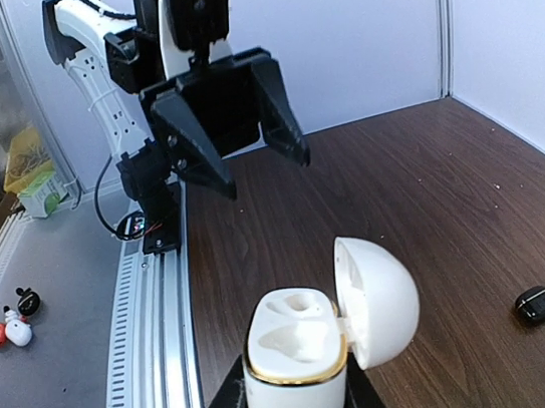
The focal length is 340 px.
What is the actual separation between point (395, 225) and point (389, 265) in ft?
1.428

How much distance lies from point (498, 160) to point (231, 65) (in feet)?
1.843

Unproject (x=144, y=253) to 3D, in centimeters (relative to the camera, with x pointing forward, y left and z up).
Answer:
(54.5, 21.7, -8.4)

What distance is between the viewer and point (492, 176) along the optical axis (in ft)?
1.689

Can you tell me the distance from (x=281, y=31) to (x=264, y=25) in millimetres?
40

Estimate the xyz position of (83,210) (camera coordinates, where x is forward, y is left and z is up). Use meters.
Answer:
(0.715, 0.442, -0.018)

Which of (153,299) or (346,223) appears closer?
(153,299)

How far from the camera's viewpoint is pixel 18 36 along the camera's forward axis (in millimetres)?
526

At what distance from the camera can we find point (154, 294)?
47.6cm

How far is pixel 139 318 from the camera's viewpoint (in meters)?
0.446

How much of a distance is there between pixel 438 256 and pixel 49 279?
66.7 cm

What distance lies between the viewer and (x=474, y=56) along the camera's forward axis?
26.56 inches

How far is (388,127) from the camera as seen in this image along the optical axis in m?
0.719

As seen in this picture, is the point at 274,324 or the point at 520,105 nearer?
the point at 274,324

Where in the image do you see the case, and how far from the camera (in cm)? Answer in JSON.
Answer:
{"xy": [295, 353], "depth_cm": 6.3}

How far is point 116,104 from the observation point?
0.484 metres

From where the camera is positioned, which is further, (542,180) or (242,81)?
(542,180)

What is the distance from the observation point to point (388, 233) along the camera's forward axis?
1.568 ft
